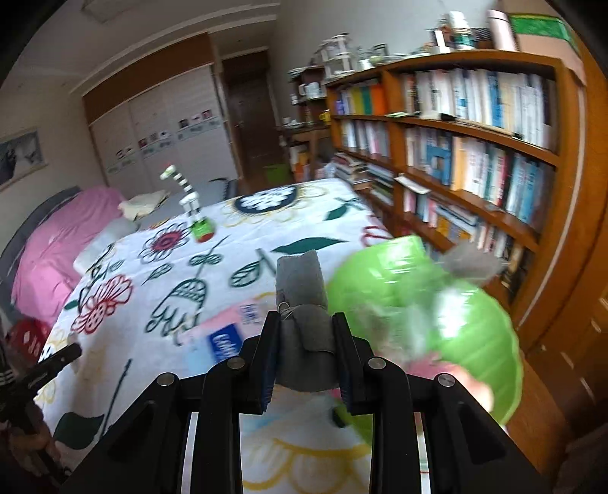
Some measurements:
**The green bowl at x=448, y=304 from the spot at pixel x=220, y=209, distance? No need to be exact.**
0.51 m.

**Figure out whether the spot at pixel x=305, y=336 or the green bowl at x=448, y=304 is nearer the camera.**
The spot at pixel x=305, y=336.

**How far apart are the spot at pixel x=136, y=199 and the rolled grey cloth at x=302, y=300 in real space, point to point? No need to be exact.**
2.71 m.

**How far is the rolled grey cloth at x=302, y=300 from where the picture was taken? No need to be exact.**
0.12 m.

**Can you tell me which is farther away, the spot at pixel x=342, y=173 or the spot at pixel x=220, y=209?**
The spot at pixel x=342, y=173.

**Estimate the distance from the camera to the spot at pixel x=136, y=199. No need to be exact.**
2.01 m.

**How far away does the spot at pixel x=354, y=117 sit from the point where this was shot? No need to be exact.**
1.20 m.

